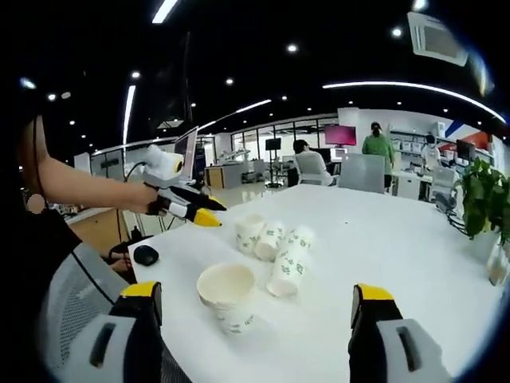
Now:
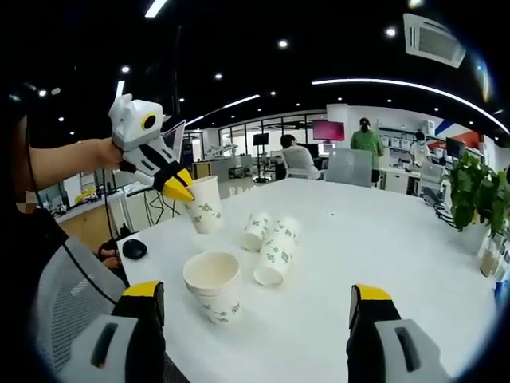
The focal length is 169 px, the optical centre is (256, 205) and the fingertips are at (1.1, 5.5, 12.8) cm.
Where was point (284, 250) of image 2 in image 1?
[298, 262]
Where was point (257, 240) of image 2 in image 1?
[271, 250]
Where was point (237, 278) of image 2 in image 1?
[250, 292]
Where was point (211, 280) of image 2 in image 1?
[225, 294]
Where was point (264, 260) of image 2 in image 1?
[278, 272]
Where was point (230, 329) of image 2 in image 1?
[243, 340]
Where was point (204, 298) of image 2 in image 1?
[218, 312]
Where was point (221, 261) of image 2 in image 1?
[235, 274]
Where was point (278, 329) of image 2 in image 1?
[290, 340]
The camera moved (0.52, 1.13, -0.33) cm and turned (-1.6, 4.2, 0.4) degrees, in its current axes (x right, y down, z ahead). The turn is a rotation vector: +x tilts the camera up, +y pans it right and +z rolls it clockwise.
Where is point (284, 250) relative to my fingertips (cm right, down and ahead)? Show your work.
Same point in image 1: (298, 262)
Lens distortion: small
Corrected for the turn = (298, 262) rotated by (1.6, -4.2, -0.4) degrees = (285, 256)
Parallax in y = 256 - 250 = 6 px, too small to triangulate
Depth by eye ≈ 28.7 cm
Right of the camera ≈ 4.9 cm
Down from the camera ≈ 8.0 cm
Offset = (right, down, depth) - fingertips = (4.9, 8.0, 28.7) - (1.1, 5.5, 12.8) = (3.8, 2.5, 15.9) cm
Between the fingers? no
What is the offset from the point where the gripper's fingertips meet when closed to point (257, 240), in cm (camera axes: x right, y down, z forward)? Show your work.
Same point in image 1: (271, 250)
Lens distortion: small
Corrected for the turn = (271, 250) rotated by (1.6, -4.2, -0.4) degrees = (259, 245)
Parallax in y = 245 - 240 = 5 px, too small to triangulate
Depth by eye ≈ 36.9 cm
Right of the camera ≈ 0.4 cm
Down from the camera ≈ 7.8 cm
Offset = (right, down, depth) - fingertips = (0.4, 7.8, 36.9) - (1.1, 5.5, 12.8) = (-0.7, 2.3, 24.1) cm
Between the fingers? no
